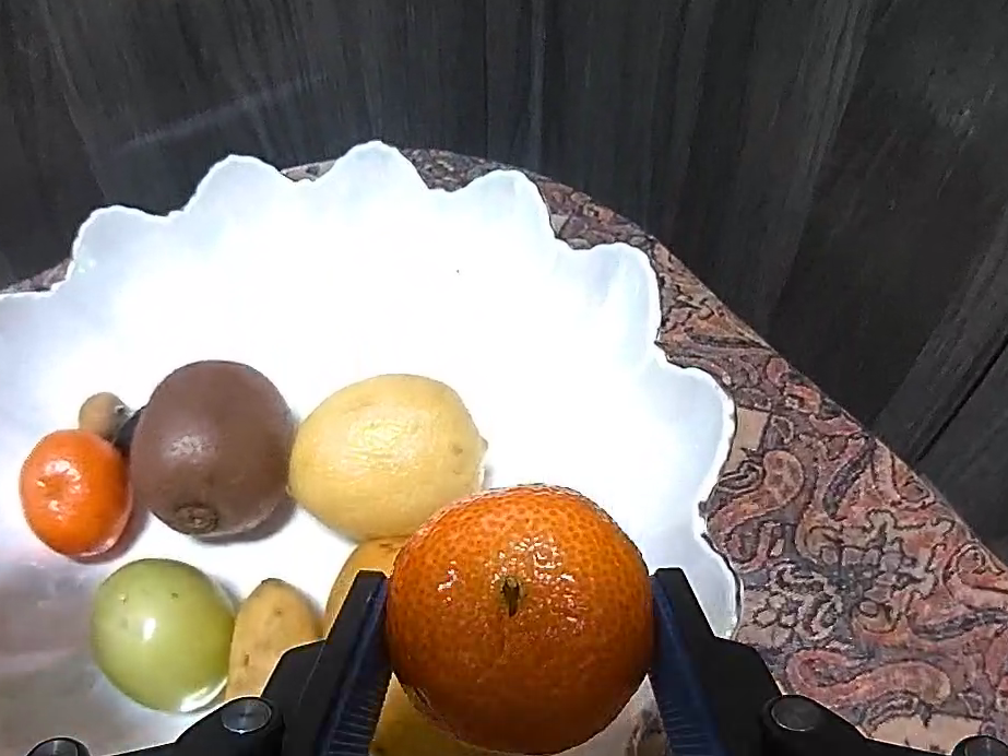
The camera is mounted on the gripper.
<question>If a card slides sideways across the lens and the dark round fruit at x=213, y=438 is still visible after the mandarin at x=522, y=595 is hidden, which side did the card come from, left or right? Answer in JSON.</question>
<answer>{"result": "right"}</answer>
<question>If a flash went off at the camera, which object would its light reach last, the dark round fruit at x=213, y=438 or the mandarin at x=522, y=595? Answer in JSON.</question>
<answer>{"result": "the dark round fruit"}</answer>
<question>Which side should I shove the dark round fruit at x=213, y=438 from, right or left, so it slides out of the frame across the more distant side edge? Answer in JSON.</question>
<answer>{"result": "left"}</answer>
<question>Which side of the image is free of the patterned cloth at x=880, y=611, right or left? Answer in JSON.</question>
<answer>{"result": "left"}</answer>
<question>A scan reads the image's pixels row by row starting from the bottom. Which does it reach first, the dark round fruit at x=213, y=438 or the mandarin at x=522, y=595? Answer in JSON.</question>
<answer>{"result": "the mandarin"}</answer>
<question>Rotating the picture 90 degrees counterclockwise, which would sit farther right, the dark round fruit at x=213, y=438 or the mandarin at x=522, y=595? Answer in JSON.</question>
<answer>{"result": "the mandarin"}</answer>
